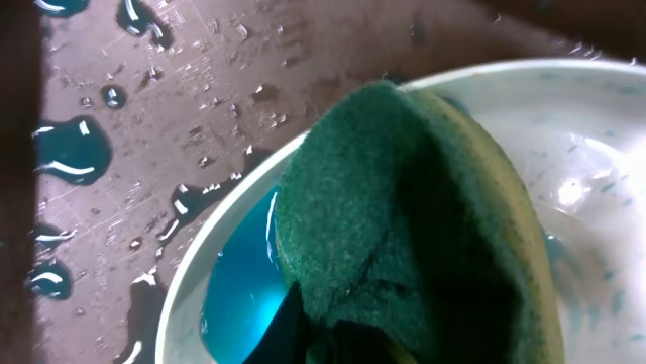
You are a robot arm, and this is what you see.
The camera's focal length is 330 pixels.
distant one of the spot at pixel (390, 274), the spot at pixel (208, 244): the spot at pixel (208, 244)
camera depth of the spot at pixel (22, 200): 9.5cm
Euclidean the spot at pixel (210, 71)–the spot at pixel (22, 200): 6.9cm
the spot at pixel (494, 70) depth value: 8.3cm
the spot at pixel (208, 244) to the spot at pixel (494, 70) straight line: 9.4cm
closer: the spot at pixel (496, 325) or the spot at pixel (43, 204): the spot at pixel (496, 325)
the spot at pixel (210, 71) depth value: 8.3cm
